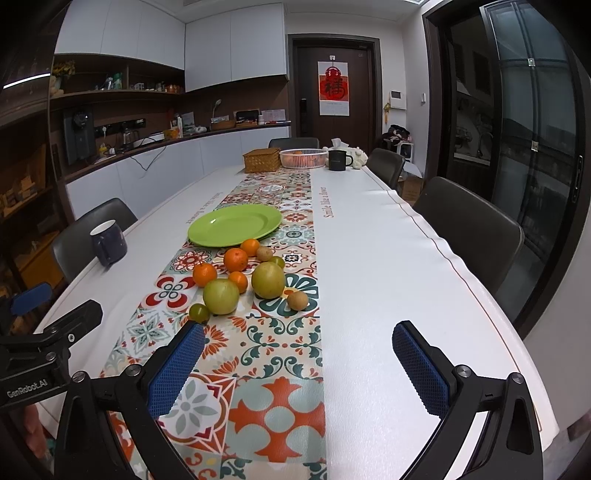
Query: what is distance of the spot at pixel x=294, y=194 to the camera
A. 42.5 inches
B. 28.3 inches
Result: B.
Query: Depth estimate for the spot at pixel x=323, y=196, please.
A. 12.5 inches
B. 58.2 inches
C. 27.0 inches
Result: C.
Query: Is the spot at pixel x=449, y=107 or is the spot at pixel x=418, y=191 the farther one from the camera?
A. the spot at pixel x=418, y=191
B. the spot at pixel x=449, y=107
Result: A.
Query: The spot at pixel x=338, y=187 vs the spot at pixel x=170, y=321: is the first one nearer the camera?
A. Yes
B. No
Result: B.
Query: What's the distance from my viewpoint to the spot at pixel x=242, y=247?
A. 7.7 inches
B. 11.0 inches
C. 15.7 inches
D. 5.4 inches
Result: C.
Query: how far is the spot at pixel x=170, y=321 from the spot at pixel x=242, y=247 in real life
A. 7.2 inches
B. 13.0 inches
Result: A.
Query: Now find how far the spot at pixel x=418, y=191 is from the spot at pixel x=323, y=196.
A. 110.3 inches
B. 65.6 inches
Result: B.
